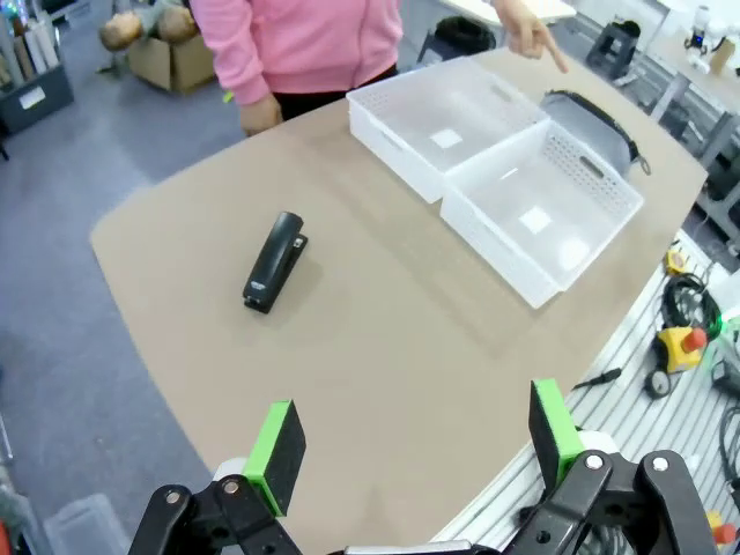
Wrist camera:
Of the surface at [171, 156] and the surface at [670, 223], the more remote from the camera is the surface at [171, 156].
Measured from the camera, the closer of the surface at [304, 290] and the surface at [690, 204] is the surface at [304, 290].
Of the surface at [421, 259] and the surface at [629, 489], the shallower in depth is the surface at [629, 489].
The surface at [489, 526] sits 51.1cm from the camera.
